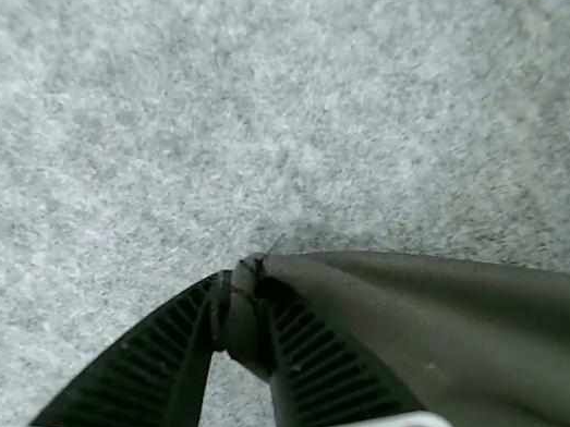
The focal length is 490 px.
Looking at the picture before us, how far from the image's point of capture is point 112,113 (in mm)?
135

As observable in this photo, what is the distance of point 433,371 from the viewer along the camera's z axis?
14.4 centimetres

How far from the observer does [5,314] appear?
0.509 feet

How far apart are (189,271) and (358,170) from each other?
5.8 centimetres

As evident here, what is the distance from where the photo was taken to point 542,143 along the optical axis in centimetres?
13.3

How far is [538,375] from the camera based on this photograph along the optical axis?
0.464 ft

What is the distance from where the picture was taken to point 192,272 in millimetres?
148

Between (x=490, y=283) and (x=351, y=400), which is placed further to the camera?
(x=490, y=283)

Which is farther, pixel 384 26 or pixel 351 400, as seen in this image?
pixel 384 26

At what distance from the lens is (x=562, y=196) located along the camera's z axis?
0.137 meters

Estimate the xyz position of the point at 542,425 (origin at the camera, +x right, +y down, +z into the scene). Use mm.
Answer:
(74, 61, 148)

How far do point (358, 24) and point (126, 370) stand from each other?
0.317 ft

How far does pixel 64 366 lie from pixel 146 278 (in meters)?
0.044

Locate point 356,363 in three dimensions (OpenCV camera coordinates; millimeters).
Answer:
(13, 28, 94)

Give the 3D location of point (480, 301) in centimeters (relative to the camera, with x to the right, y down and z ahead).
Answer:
(5.2, 2.3, 13.6)

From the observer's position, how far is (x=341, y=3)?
0.407ft

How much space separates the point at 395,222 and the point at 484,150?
0.030 m

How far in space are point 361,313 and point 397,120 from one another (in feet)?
0.173

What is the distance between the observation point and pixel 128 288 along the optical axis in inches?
5.93

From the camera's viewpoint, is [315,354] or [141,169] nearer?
[315,354]

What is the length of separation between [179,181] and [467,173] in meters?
0.079
